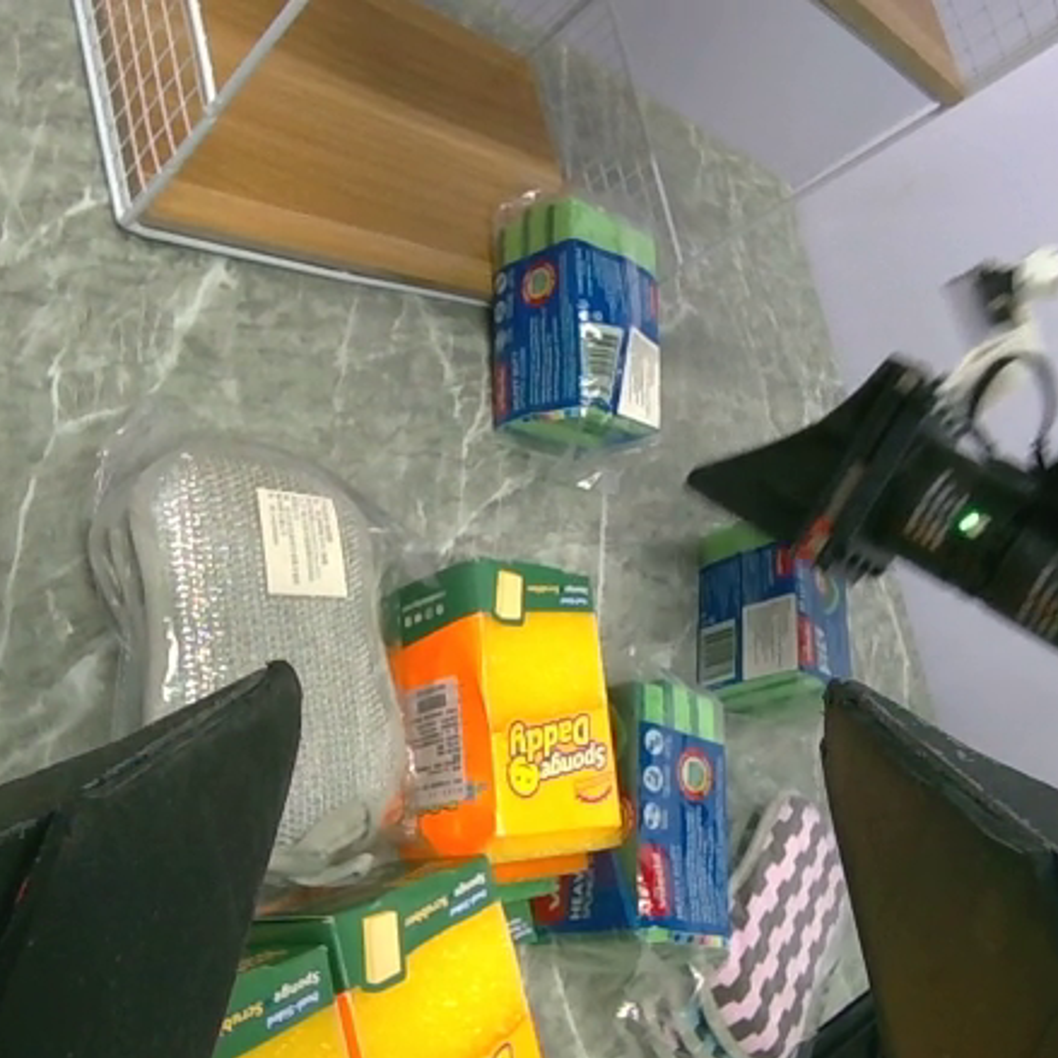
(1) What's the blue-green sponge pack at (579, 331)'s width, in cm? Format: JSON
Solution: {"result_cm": 9.1}
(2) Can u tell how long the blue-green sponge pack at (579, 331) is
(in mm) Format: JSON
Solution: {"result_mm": 131}
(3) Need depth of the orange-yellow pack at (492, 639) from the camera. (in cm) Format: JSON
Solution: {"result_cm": 38.6}
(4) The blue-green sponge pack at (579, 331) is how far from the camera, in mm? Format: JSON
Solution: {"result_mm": 489}
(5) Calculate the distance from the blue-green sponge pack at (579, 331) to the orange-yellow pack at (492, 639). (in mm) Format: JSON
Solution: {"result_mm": 188}
